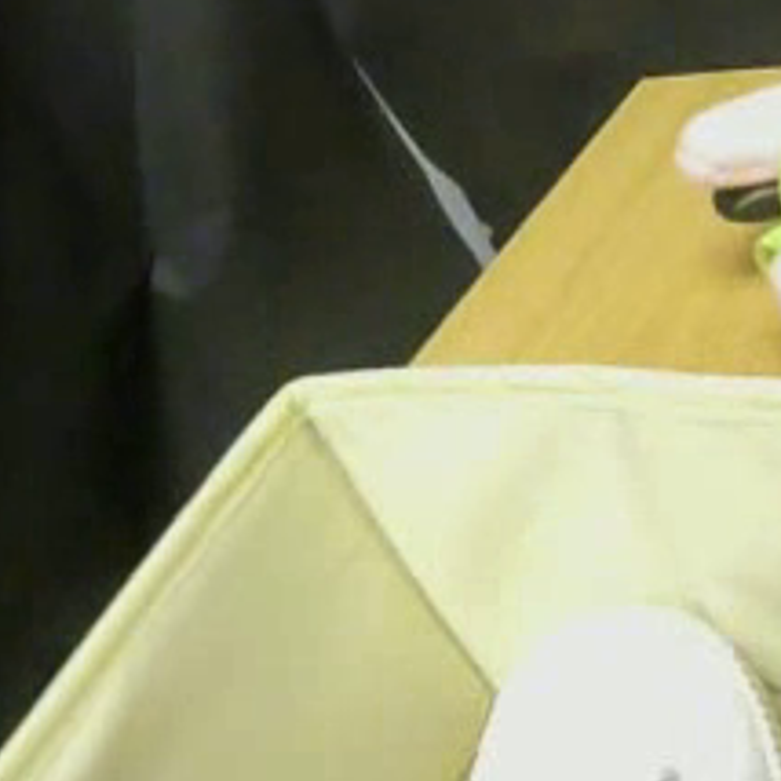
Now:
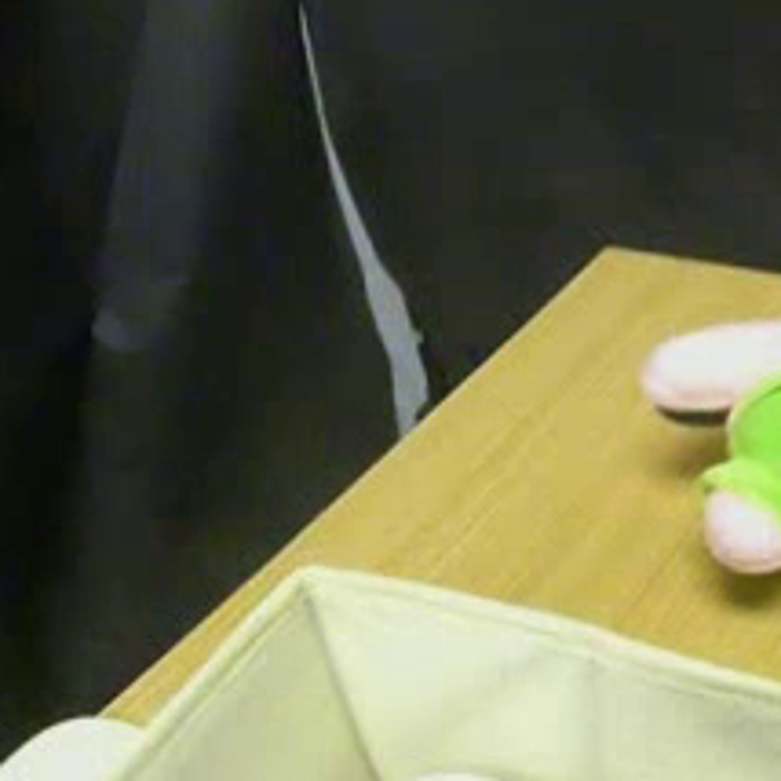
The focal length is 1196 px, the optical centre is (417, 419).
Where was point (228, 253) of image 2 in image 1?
[271, 181]
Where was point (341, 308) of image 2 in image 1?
[408, 214]
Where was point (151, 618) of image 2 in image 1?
hidden
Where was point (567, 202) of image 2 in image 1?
[593, 48]
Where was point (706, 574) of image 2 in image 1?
out of view
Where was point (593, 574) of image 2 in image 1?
hidden
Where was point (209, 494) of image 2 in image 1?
hidden
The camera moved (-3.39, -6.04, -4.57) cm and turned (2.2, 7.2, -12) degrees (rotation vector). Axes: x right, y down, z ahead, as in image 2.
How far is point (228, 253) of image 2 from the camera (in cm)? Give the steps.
Same point in image 1: (271, 181)
Lens distortion: too large to triangulate
Estimated depth ≈ 100.8 cm
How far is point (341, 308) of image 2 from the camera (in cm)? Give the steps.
Same point in image 1: (408, 214)
Lens distortion: too large to triangulate
Estimated depth ≈ 113.2 cm
